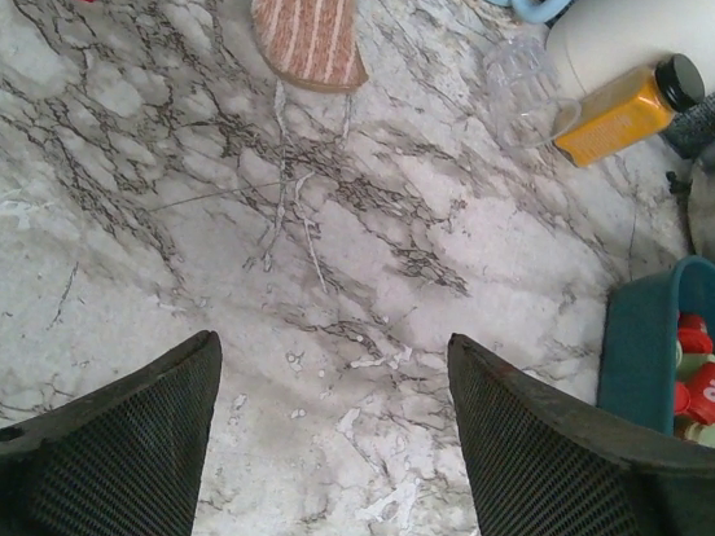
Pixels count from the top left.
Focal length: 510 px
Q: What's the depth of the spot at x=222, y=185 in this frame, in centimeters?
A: 28.6 centimeters
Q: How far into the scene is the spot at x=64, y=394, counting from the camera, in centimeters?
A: 22.0 centimeters
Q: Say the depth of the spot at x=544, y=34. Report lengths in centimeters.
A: 49.4 centimeters
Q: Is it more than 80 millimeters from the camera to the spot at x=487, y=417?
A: Yep
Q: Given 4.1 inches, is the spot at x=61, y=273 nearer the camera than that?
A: Nope
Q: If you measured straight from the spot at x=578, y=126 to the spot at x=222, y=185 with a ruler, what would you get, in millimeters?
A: 316 millimeters
